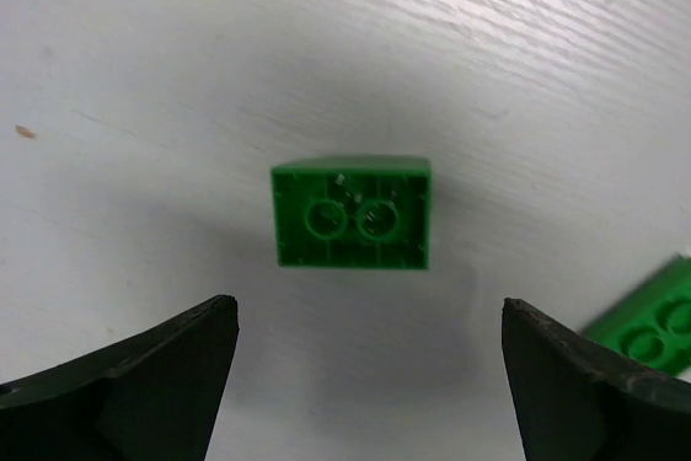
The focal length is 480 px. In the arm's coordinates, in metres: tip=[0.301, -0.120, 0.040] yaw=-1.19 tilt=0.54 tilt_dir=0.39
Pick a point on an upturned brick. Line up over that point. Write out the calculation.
Upturned brick: at (354, 213)
Going straight down, the gripper lands at: (370, 272)
Error right in the image ≈ -0.004 m
Error up in the image ≈ 0.028 m
Image right, in the arm's axes = (cos(yaw), sin(yaw)) = (cos(-1.19), sin(-1.19)) = (0.372, -0.928)
Image up, in the arm's axes = (-sin(yaw), cos(yaw)) = (0.928, 0.372)
Move = error right · image right + error up · image up = -0.004 · (0.372, -0.928) + 0.028 · (0.928, 0.372) = (0.024, 0.014) m
Target = tip + move = (0.301, -0.120) + (0.024, 0.014) = (0.325, -0.106) m
Length of the move = √(0.024² + 0.014²) = 0.028 m
Already lined up (within 0.02 m)? 0.028 ≥ 0.02, so no
